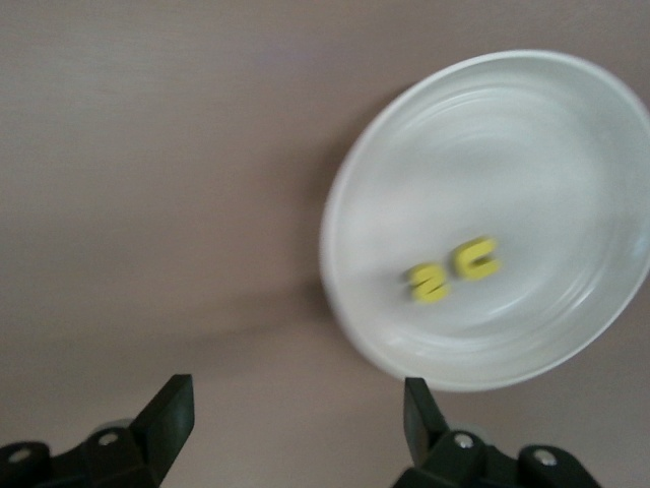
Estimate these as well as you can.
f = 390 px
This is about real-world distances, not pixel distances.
[request] How far is point (128, 326) to point (392, 288)? Round it.
[reply] roughly 17 cm
[request] How far is point (296, 439) to point (163, 465)? Round it.
[reply] roughly 19 cm
[request] How far is point (25, 264) to point (553, 392)? Round it.
[reply] roughly 37 cm
[request] Depth to point (392, 288), please. Round it.
[reply] roughly 25 cm
[request] What's the depth to point (296, 439)? Round it.
[reply] roughly 29 cm
[request] For this image, determine the depth of point (25, 264). Round it.
[reply] roughly 23 cm
[request] Depth-wise, point (566, 108) or point (128, 326): which comes first?
[reply] point (566, 108)
[request] For my depth test, please say which of point (553, 392) and point (163, 465) is the farther object.
[reply] point (553, 392)
